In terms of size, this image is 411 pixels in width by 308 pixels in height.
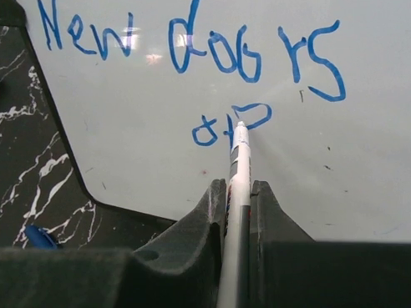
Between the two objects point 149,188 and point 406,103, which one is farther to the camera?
point 149,188

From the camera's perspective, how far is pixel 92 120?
0.903 feet

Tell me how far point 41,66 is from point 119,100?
0.201ft

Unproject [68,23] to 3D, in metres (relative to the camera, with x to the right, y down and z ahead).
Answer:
(-0.083, -0.081, 0.236)

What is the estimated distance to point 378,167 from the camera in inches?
7.79

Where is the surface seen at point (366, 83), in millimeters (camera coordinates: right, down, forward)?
(83, -36, 175)

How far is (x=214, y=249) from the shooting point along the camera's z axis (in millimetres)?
83

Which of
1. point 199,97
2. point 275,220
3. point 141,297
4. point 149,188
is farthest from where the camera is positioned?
point 149,188

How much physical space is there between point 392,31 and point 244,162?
9.3 cm

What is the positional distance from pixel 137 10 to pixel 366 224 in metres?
0.191

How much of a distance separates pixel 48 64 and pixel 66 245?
0.174m

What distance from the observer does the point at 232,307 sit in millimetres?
83

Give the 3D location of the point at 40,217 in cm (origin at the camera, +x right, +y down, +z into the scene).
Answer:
(-15.7, 6.1, 37.8)

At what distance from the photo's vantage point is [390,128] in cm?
18.2

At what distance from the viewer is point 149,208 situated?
0.306 metres

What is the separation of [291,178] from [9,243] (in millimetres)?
292

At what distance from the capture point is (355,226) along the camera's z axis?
22.7 cm

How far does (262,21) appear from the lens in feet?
0.592

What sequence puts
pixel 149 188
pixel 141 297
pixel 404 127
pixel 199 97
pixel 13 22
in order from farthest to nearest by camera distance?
pixel 149 188 → pixel 13 22 → pixel 199 97 → pixel 404 127 → pixel 141 297

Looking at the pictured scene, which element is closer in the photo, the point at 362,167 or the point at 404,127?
the point at 404,127

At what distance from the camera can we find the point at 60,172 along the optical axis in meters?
0.391

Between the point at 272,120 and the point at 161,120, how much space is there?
7.7 centimetres

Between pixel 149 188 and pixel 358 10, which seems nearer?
pixel 358 10
